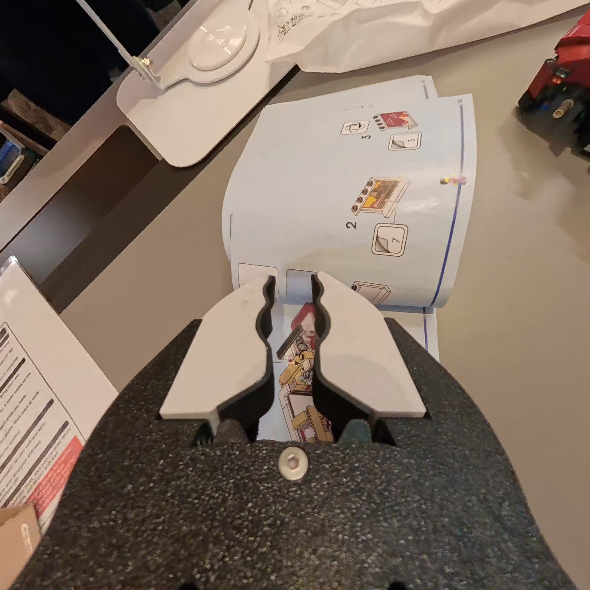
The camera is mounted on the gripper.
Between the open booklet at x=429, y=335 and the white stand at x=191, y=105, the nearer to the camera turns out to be the open booklet.
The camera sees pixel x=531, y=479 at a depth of 5.0 inches.
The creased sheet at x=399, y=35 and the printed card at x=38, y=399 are 16.2 inches apart.
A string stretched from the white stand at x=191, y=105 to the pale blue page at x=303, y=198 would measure 7.7 inches.
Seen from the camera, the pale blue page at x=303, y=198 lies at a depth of 5.5 inches.
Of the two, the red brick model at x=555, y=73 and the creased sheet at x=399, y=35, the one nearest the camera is the red brick model.
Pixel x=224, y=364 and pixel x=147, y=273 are 7.2 inches apart.
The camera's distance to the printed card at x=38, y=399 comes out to 8.7 inches.
